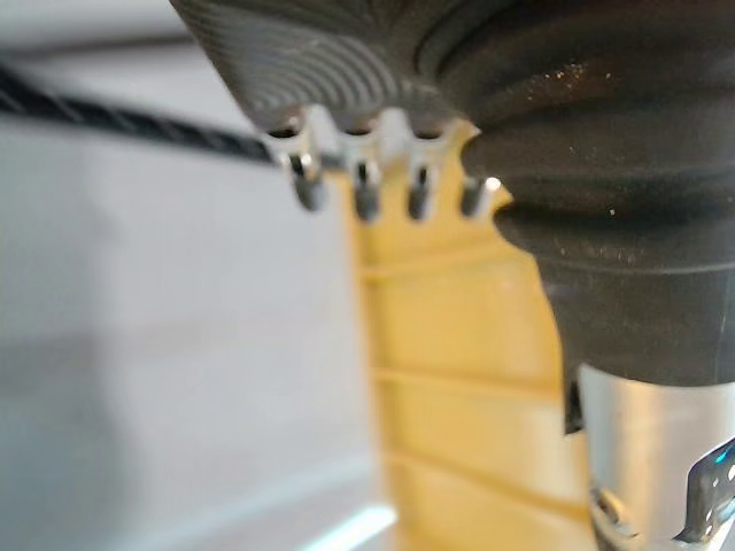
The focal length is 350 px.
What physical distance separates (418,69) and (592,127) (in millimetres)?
31

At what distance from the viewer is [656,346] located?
0.072m

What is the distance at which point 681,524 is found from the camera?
0.086 m

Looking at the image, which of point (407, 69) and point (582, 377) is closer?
point (407, 69)

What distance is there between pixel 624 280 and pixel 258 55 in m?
0.082

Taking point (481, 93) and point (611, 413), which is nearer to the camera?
point (481, 93)

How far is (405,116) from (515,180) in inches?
1.33

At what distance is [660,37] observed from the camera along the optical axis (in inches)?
1.65

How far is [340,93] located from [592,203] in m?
0.054

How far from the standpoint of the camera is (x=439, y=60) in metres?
0.059

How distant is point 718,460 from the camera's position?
8.0 cm

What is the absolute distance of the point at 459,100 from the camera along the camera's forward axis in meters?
0.063

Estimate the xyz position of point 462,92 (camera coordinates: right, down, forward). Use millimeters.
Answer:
(14, -34, 61)

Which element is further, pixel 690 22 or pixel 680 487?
pixel 680 487

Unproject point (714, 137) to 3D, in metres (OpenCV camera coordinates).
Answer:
(0.044, -0.019, 0.045)

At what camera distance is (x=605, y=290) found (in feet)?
0.235

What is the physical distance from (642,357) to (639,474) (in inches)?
1.39

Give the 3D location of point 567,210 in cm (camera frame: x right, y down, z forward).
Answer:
(3.4, -1.4, 6.3)

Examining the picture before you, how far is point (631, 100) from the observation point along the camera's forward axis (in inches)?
1.82

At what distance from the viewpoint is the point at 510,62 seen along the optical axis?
0.171 feet

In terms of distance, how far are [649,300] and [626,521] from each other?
0.218ft
